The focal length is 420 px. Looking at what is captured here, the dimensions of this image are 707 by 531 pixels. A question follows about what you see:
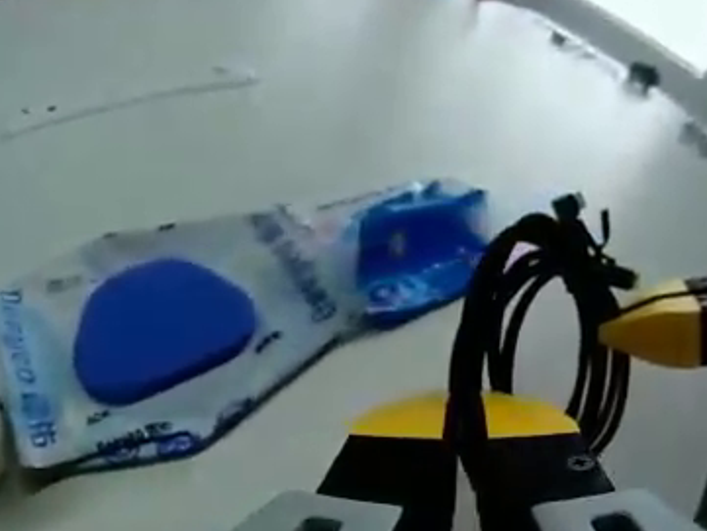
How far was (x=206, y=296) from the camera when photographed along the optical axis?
0.231 meters

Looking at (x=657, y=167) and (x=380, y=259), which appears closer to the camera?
(x=380, y=259)

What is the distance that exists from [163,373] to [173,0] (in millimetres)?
646

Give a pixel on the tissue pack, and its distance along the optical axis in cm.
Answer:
(416, 249), 29.0 cm

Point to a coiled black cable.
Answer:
[525,324]

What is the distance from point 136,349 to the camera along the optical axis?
0.650ft

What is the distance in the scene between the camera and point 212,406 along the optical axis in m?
0.196

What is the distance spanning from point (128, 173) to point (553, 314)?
1.156 ft

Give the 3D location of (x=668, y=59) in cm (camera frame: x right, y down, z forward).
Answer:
(151.7, -101.0, 142.3)

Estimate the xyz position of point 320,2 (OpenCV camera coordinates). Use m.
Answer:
(-0.091, -0.499, 0.694)

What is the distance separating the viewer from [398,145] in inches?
15.81

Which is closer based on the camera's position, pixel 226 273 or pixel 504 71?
pixel 226 273

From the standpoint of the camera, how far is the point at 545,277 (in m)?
0.163

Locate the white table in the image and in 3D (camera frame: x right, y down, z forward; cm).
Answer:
[216,128], at (-13.1, -11.9, 35.3)

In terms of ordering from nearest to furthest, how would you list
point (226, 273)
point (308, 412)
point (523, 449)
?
point (523, 449), point (308, 412), point (226, 273)

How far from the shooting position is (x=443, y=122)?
463 mm

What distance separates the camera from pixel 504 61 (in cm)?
71.9

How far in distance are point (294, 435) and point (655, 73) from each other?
1546 mm

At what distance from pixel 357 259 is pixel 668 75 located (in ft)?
7.061

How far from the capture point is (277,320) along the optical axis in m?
0.236
